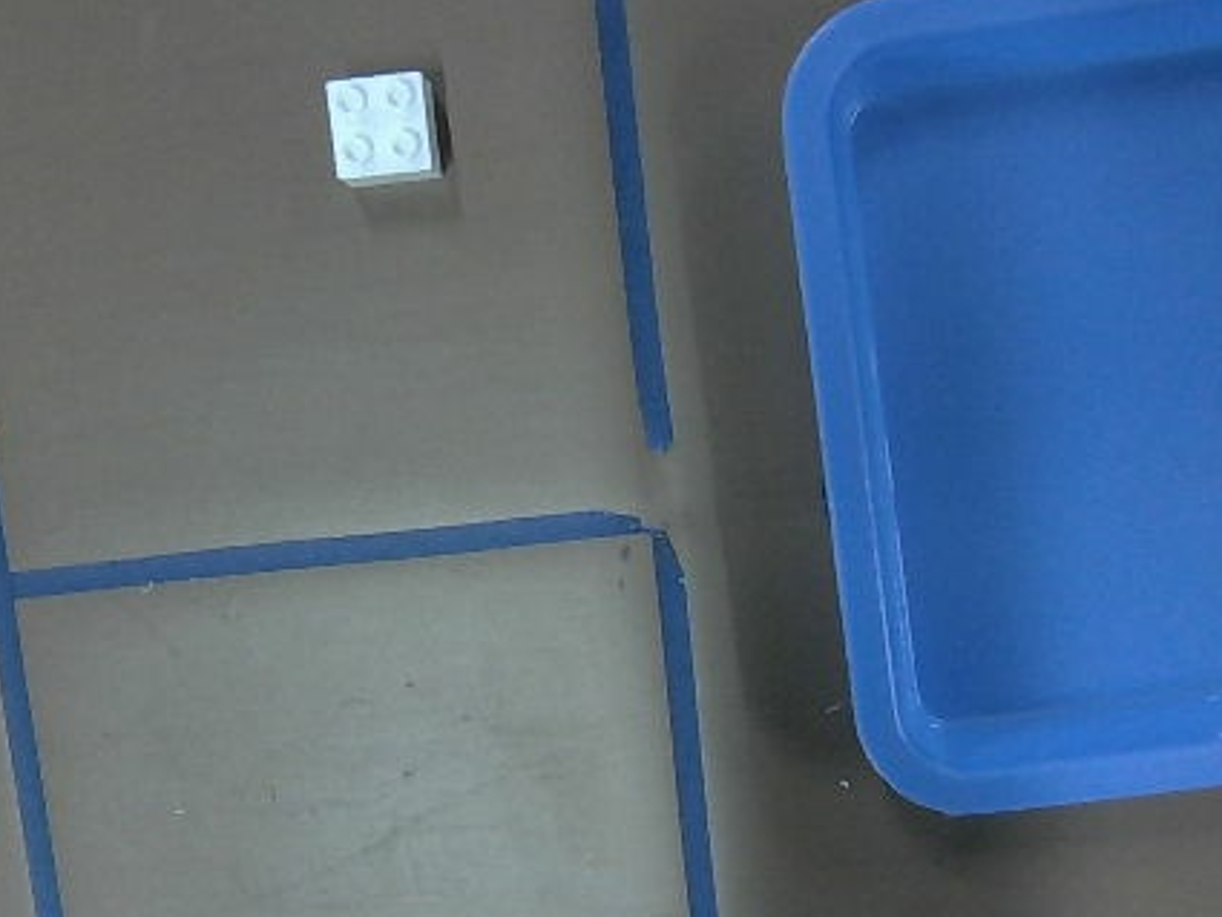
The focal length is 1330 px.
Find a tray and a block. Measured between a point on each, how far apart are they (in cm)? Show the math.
Tray: at (1200, 380), depth ≈ 45.5 cm
Block: at (386, 127), depth ≈ 44.4 cm
Offset in the image plane ≈ 28.8 cm
Depth offset = 45.5 - 44.4 = 1.1 cm
Total distance = √(offset in the image plane² + depth offset²) = √(28.8² + 1.1²) = 28.8 cm
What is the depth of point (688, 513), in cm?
46.8
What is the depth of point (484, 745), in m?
0.480
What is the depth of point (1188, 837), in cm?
47.4
